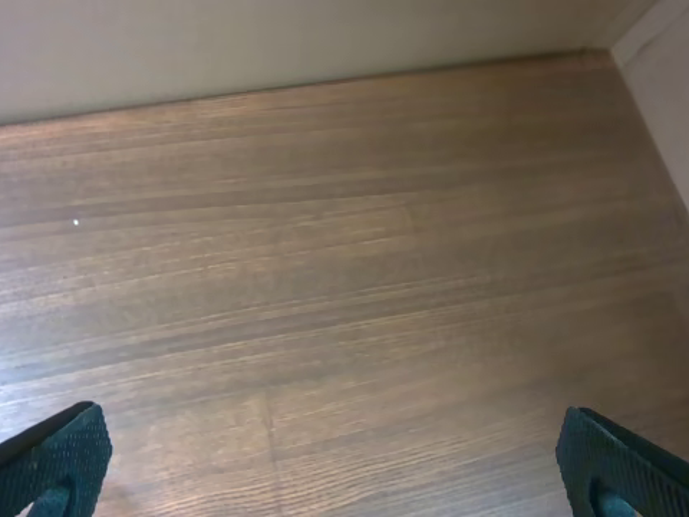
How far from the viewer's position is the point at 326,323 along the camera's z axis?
0.41m

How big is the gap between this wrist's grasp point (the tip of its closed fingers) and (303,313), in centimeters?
31.8

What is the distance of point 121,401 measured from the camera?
365mm

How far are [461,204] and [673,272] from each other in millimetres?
238

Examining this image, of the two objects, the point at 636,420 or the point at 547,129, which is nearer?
the point at 636,420

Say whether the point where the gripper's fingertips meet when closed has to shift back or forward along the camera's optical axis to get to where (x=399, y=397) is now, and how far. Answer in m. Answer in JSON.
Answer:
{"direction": "forward", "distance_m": 0.308}

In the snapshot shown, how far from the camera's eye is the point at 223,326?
396 mm

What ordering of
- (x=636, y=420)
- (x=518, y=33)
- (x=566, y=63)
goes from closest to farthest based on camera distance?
(x=636, y=420) → (x=518, y=33) → (x=566, y=63)

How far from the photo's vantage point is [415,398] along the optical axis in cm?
40.5

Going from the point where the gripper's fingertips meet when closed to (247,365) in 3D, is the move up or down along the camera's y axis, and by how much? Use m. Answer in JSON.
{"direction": "down", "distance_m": 0.055}

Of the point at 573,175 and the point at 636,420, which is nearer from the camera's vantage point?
the point at 636,420

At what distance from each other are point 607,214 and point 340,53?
0.33 meters

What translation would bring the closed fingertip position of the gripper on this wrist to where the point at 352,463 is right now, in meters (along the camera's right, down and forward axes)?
(0.009, 0.133, 0.286)

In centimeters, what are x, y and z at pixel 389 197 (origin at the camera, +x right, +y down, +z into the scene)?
(4.4, -6.0, 45.9)

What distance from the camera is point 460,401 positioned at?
0.41m

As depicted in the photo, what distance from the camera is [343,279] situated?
42.6 centimetres

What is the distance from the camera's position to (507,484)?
397 millimetres

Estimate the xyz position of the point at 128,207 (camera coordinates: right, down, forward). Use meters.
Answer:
(-0.194, -0.046, 0.411)

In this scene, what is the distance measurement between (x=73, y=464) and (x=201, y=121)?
1.360 ft

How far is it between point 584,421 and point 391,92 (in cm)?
45.9

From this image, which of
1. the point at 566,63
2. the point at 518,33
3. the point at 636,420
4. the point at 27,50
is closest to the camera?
the point at 27,50

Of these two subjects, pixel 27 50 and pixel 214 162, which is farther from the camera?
pixel 214 162

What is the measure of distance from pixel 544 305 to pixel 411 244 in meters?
0.14

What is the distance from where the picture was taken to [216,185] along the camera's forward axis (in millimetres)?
431

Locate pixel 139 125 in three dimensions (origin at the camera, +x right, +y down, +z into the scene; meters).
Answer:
(-0.195, -0.126, 0.436)

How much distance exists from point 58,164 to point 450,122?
386 mm

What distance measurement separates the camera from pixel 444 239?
1.494 ft
